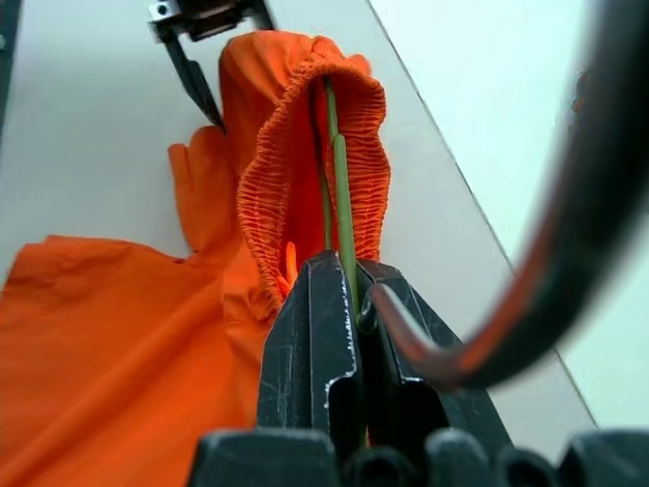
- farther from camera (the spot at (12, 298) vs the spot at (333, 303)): spot at (12, 298)
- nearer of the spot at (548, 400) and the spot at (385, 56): spot at (548, 400)
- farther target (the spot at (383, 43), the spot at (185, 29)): spot at (383, 43)
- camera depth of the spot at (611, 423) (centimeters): 28.9
